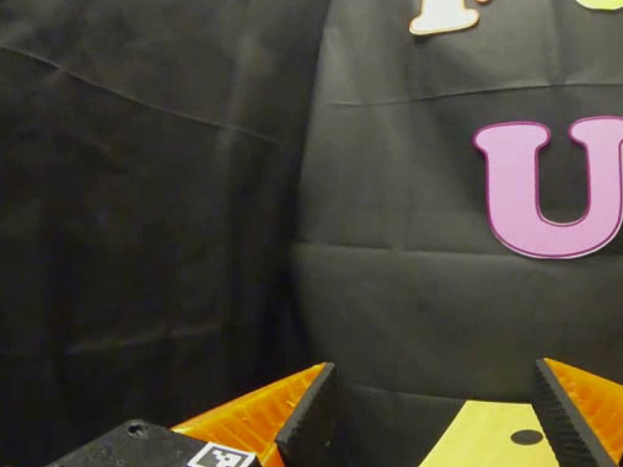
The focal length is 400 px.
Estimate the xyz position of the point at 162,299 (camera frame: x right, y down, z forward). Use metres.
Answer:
(-0.232, 0.116, 0.563)

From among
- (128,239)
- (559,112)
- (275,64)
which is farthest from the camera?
(275,64)

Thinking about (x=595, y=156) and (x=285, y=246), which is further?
(x=285, y=246)

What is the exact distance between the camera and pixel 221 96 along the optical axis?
673 mm

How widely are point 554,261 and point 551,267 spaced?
1.5 centimetres

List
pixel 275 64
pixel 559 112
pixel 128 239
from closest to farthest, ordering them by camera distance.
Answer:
pixel 128 239 < pixel 559 112 < pixel 275 64

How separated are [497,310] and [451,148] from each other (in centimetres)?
38.2

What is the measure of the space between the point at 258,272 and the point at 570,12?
90.7 centimetres

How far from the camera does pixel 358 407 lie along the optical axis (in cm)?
80.9

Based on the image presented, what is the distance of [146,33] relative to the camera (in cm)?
50.5

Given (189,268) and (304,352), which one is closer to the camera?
(189,268)

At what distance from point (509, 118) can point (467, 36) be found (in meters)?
0.261

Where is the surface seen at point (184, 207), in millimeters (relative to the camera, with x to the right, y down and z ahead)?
(-210, -41, 618)

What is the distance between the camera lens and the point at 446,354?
0.709m

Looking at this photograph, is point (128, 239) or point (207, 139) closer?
point (128, 239)

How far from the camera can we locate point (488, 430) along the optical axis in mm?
512

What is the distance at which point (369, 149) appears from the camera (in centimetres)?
85.3

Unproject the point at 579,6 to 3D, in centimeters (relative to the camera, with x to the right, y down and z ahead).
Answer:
(53.2, -54.5, 54.2)

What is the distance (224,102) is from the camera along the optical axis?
0.681 meters

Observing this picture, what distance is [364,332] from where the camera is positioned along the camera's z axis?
32.00 inches

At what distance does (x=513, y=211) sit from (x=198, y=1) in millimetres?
744

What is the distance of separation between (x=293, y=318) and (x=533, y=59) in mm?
840

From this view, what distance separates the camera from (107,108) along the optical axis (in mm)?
475
